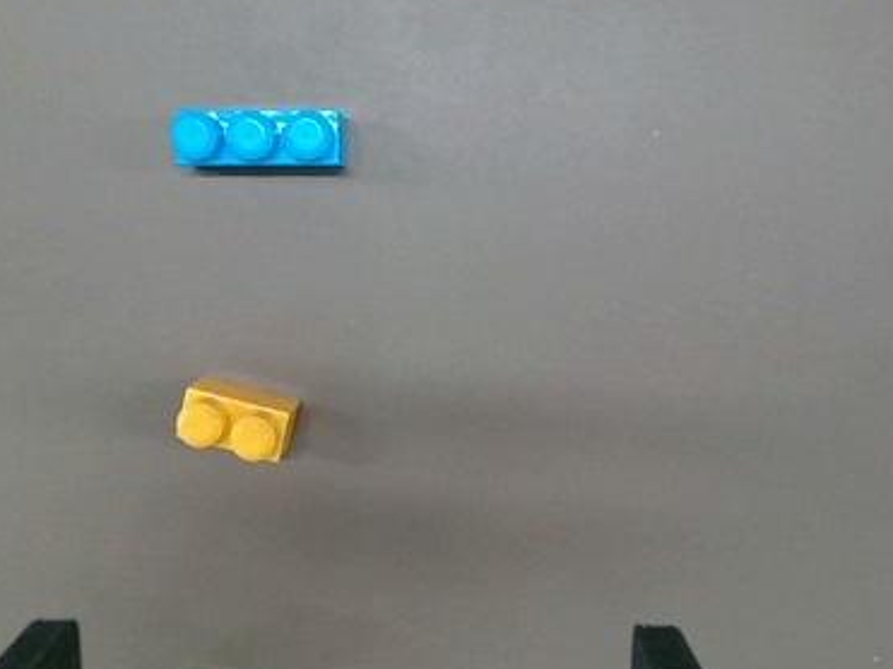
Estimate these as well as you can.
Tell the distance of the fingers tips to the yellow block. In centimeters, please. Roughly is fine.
39 centimetres.
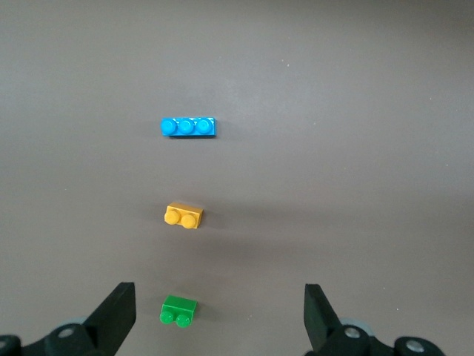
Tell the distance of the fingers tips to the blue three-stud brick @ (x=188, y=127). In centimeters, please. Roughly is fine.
38 centimetres.
